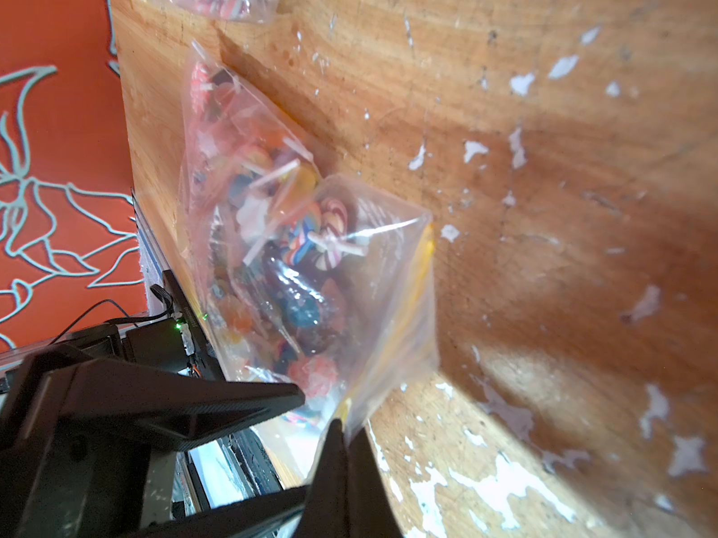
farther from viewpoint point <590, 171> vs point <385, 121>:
point <385, 121>
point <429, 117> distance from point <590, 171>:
4.4 centimetres
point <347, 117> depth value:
11.5 centimetres
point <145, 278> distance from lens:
57.2 centimetres
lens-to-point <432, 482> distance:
12.3 centimetres
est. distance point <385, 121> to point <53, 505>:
15.1 centimetres
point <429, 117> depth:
9.1 centimetres
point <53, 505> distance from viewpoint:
8.7 centimetres
